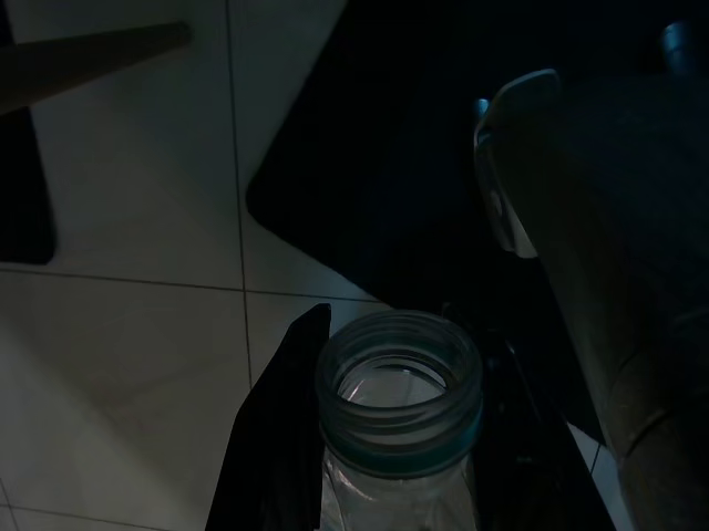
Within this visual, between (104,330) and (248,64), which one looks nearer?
(248,64)

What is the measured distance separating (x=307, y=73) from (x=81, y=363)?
2.212ft

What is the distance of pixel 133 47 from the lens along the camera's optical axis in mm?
425

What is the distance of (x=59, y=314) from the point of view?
0.800 metres

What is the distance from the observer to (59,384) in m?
0.849

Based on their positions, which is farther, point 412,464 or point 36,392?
point 36,392

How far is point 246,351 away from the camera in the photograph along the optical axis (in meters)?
0.767

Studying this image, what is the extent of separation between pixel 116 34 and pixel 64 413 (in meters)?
0.784

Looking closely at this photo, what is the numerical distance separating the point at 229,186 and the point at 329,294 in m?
0.210

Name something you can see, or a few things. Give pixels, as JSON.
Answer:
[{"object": "clear glass bottle", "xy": [400, 381]}]

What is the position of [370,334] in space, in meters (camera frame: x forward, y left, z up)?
(0.088, -0.003, -0.015)

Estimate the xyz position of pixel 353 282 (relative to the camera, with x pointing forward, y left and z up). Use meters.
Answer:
(0.654, 0.004, -0.033)

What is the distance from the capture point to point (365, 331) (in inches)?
3.47

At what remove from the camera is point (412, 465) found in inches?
2.73

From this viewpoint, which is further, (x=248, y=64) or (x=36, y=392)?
(x=36, y=392)

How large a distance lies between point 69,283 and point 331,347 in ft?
2.775

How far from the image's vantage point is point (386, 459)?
69 mm

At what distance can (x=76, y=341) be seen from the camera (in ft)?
2.678
